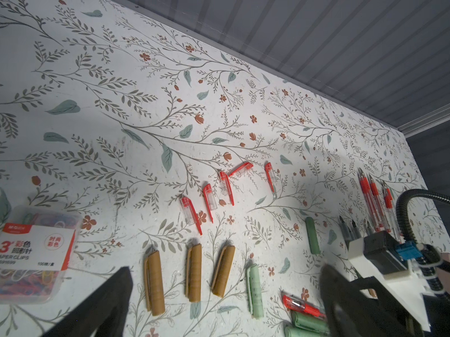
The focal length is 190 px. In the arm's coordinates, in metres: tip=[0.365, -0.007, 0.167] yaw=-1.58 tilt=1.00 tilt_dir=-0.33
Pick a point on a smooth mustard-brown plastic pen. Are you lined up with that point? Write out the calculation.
Smooth mustard-brown plastic pen: pixel (152, 263)
Where the gripper would land if lowered vertically: (166, 271)
Gap right in the image ≈ -0.018 m
Gap up in the image ≈ 0.007 m
Image right, in the arm's axes = (cos(yaw), sin(yaw)) = (cos(-1.58), sin(-1.58)) = (-0.009, -1.000)
Image up, in the arm's axes = (-sin(yaw), cos(yaw)) = (1.000, -0.009)
Move = gap right × image right + gap up × image up = -0.018 × (-0.009, -1.000) + 0.007 × (1.000, -0.009) = (0.007, 0.018) m
Target = tip + move = (0.365, -0.007) + (0.007, 0.018) = (0.372, 0.011) m
Length of the move = √(0.007² + 0.018²) = 0.019 m
Lined up (within 0.02 m)? 0.019 < 0.02, so yes
